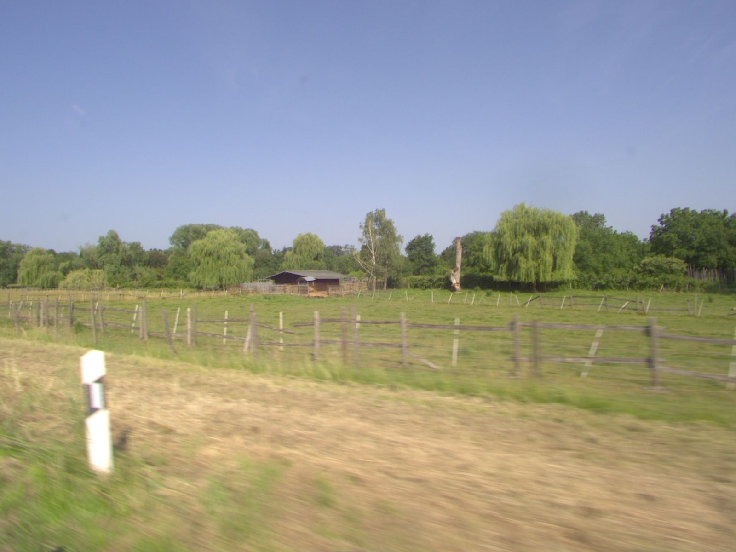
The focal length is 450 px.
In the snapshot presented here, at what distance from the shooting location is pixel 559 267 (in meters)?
65.0

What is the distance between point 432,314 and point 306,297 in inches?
1204

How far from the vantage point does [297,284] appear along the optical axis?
78.9 metres

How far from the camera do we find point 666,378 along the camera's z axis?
445 inches

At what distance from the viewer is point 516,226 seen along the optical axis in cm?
6673

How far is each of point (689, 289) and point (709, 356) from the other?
57.3m

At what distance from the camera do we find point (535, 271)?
63481mm

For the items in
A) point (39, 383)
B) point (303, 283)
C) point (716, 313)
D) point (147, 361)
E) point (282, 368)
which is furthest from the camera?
point (303, 283)

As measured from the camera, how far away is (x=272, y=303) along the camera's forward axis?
5552 centimetres

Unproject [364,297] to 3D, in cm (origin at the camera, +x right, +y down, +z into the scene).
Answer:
(-56, 300, 6439)

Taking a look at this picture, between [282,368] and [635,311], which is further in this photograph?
[635,311]

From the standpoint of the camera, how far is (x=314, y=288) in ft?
256

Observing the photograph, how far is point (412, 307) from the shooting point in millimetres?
47140

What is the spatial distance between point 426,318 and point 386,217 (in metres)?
46.3

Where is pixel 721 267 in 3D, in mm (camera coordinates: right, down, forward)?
(62182, -1415, 83244)

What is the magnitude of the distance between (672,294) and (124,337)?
6415cm

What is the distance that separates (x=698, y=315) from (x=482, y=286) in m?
40.2

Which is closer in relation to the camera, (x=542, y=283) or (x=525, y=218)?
(x=525, y=218)

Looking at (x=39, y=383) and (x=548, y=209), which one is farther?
(x=548, y=209)

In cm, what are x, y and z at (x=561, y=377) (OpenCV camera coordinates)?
(443, 225, 1058)

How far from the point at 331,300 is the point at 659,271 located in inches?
1933

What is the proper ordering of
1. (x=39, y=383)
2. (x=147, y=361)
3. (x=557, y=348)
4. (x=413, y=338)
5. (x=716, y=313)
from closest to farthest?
(x=39, y=383) < (x=147, y=361) < (x=557, y=348) < (x=413, y=338) < (x=716, y=313)

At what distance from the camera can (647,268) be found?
69.9 metres
